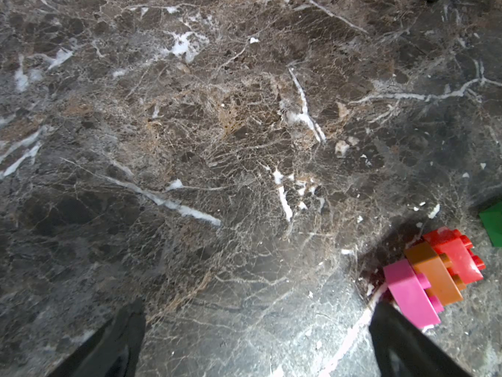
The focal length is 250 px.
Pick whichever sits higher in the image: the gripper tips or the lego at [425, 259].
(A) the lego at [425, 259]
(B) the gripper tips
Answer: A
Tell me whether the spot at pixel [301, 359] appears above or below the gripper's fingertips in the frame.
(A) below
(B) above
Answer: A
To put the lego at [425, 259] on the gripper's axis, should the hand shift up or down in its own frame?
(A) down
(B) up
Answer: A
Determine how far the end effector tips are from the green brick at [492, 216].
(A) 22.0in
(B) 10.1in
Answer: B
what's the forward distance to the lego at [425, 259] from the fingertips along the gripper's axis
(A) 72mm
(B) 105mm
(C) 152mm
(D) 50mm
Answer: A
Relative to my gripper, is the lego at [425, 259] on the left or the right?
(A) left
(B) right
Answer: B
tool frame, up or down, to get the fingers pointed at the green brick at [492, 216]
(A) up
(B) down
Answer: B
